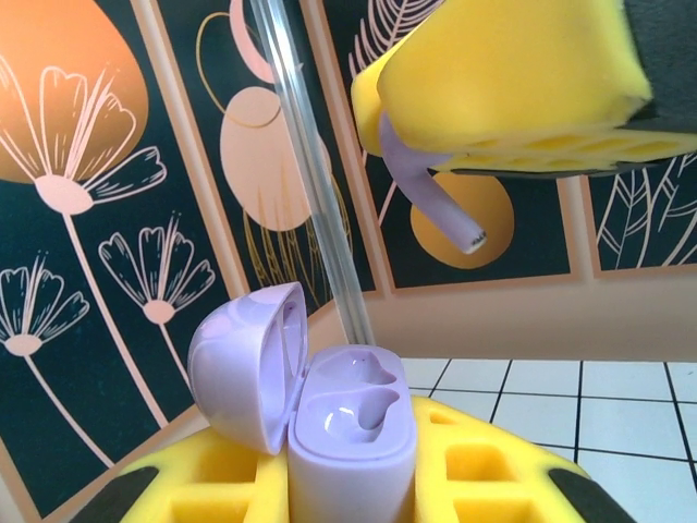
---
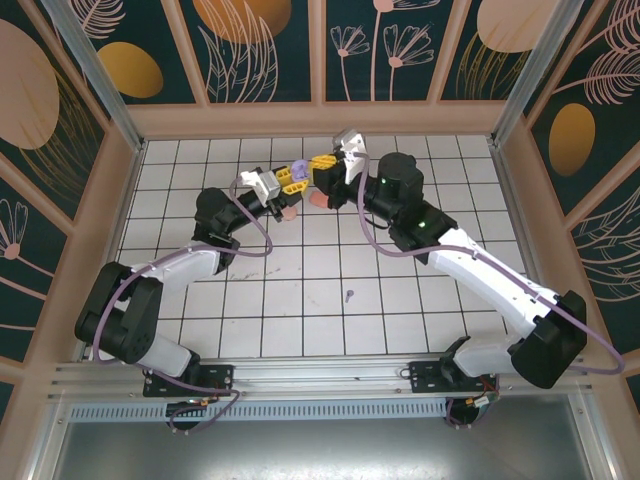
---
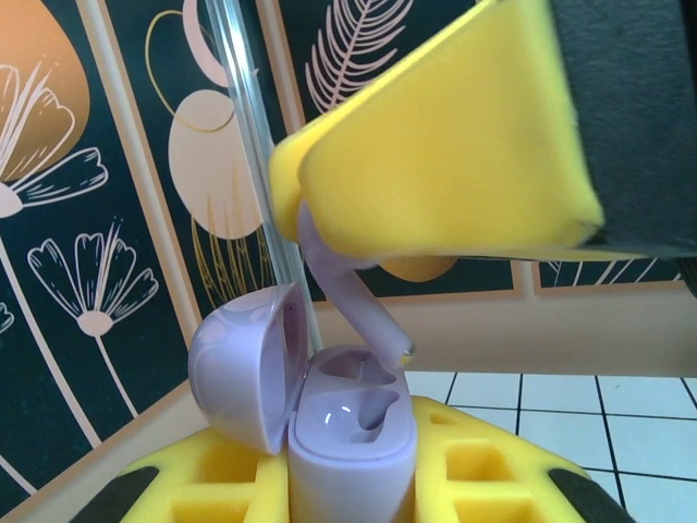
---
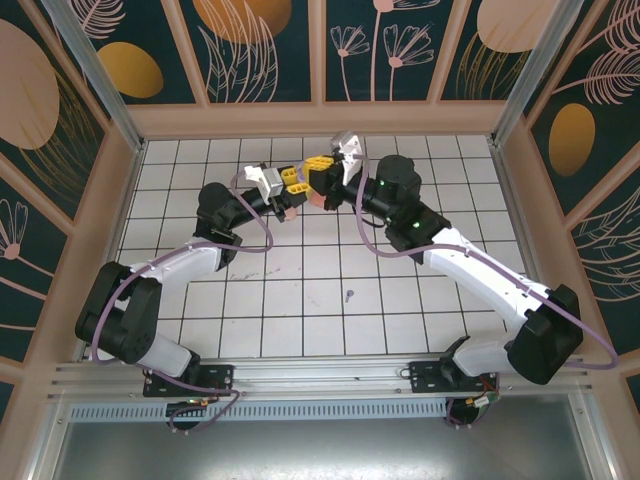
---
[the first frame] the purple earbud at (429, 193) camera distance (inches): 3.2
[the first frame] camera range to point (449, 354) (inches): 32.2
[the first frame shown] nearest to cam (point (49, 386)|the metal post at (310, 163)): point (49, 386)
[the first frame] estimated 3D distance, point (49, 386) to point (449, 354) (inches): 24.8
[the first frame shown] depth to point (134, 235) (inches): 20.7
